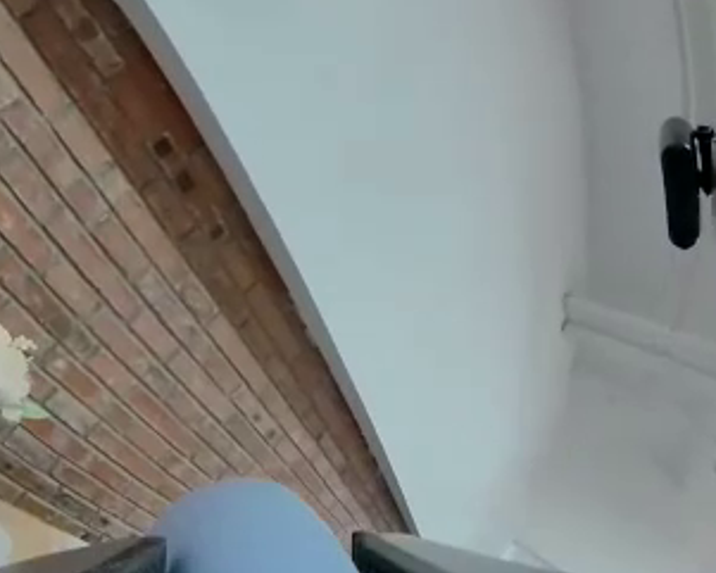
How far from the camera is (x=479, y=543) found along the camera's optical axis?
2.732m

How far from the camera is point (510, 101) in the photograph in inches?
49.47

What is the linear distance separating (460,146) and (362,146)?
40.2 cm

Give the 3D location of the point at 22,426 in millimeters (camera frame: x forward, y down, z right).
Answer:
(495, 266, -686)

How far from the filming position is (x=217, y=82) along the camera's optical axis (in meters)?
0.559

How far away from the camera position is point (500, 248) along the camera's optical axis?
1395 mm

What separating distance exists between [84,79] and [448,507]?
2.349 m

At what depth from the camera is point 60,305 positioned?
542mm

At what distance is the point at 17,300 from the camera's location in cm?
48.1

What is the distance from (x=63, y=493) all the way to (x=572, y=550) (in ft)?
12.234

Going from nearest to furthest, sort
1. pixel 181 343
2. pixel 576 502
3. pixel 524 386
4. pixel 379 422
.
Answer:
pixel 181 343, pixel 379 422, pixel 524 386, pixel 576 502

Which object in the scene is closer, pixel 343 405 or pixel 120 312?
pixel 120 312

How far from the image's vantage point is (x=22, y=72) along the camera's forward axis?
0.441 metres

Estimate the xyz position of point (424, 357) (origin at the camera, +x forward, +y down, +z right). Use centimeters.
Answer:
(118.3, 22.7, 22.2)

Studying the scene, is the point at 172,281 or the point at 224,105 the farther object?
the point at 172,281

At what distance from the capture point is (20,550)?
0.320 meters

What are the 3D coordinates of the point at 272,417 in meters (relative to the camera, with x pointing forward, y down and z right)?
(0.992, 0.386, -0.245)

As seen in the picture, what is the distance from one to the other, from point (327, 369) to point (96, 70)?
0.974 meters

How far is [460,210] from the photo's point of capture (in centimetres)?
113.7

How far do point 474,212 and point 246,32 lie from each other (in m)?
0.859

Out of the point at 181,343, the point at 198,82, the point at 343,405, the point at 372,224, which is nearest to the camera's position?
the point at 198,82

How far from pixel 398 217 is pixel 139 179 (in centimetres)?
60.6
